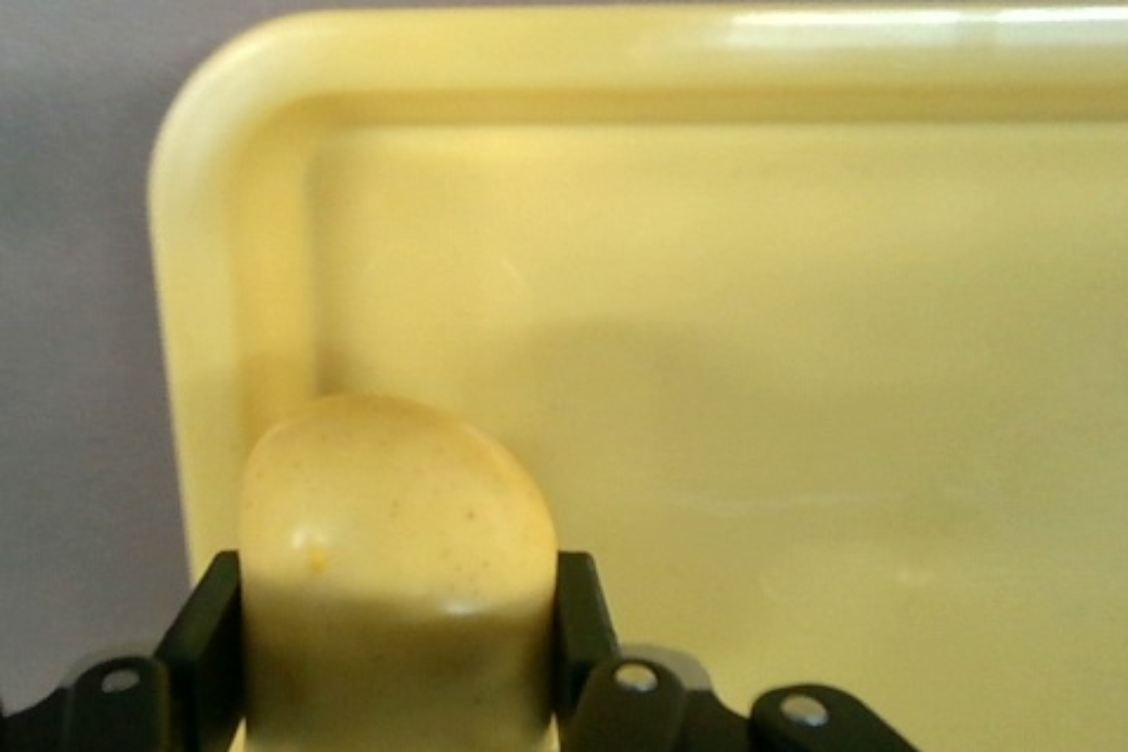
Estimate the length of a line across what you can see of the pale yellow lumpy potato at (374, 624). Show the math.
True span ≈ 4.5 cm
Edge pixels: (244, 621), (549, 630)
Apparent span = √((549 − 244)² + (630 − 621)²) = 305 px
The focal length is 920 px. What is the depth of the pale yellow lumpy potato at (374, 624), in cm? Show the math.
Distance = focal length × true span / apparent span = 920 × 4.5 / 305 = 13.6 cm
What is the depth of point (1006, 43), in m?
0.179
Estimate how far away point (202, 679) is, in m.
0.125
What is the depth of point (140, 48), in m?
0.200
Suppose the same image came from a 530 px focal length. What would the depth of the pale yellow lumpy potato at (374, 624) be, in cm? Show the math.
Distance = focal length × true span / apparent span = 530 × 4.5 / 305 = 7.8 cm
